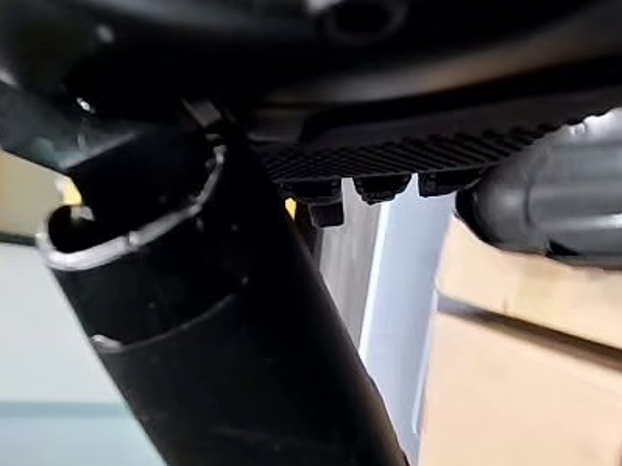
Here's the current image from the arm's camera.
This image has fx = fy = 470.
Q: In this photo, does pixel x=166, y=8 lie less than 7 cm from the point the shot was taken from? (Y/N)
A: Y
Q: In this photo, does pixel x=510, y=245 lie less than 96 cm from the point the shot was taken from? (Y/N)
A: Y
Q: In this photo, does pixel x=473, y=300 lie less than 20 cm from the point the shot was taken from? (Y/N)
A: N
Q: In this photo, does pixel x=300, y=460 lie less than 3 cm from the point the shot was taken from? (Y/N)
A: N
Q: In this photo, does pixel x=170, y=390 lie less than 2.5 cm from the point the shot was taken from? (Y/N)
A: N
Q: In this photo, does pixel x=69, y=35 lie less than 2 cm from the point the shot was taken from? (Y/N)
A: N
